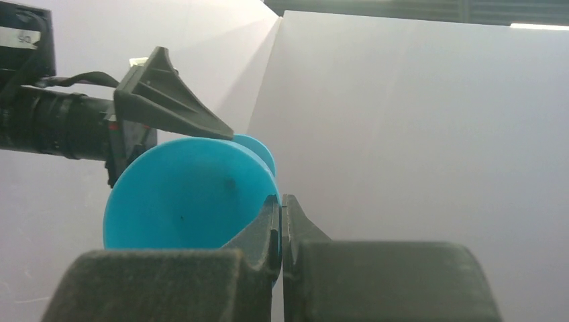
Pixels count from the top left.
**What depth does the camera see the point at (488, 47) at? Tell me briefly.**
It's about 61.6 cm away.

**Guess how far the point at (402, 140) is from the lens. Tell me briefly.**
It's 68.5 cm away.

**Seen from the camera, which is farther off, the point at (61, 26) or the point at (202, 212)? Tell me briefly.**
The point at (61, 26).

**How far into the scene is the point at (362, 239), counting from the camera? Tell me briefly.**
Maybe 71.5 cm.

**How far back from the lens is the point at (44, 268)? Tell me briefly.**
58.1 cm.

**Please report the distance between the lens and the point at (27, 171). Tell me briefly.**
50.2 cm.

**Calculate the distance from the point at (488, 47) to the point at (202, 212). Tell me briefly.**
Roughly 72.3 cm in a straight line.

